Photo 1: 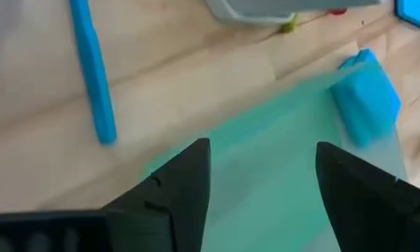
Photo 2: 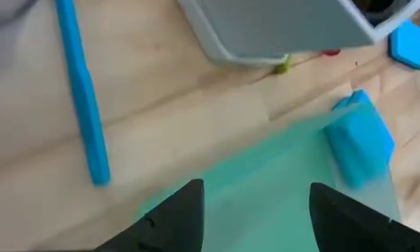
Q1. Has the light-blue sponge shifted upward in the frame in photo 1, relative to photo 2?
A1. yes

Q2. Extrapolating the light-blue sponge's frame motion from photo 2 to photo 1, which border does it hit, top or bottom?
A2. top

